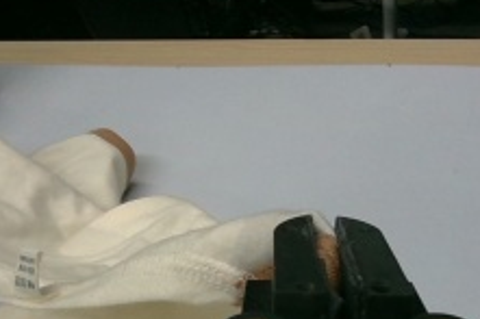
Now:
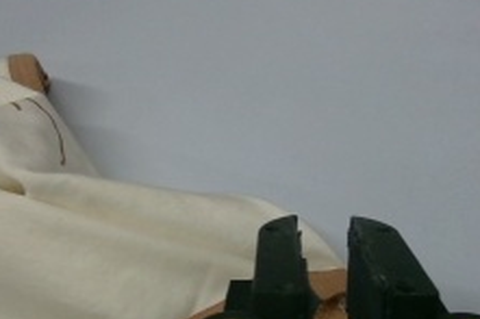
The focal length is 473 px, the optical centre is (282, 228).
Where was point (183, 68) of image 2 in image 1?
[206, 158]
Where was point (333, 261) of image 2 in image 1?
hidden
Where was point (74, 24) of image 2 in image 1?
[115, 123]
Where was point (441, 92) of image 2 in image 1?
[410, 175]
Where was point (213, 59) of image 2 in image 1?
[231, 151]
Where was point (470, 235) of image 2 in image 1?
[432, 283]
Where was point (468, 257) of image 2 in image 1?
[430, 299]
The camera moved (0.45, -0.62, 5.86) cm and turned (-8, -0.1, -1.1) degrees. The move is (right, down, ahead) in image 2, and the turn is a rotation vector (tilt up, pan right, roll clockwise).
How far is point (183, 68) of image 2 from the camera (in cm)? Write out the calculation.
In image 1: (206, 158)
Lens distortion: small
Corrected for the turn = (206, 158) rotated by (8, 0.1, 1.1) degrees = (207, 87)
Shift in x = 207 - 183 = 24 px
Pixels from centre = 207 - 282 = -75 px
Depth = (focal length * move right - pixels from centre * move ahead) / shift = (473 * 0.45 - (-75) * 5.86) / 24 = (212.85 - (-439.5)) / 24 = 652.35 / 24 = 27.2 cm
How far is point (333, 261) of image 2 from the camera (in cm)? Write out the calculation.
In image 1: hidden, so can't triangulate
Estimated depth ≈ 16.6 cm
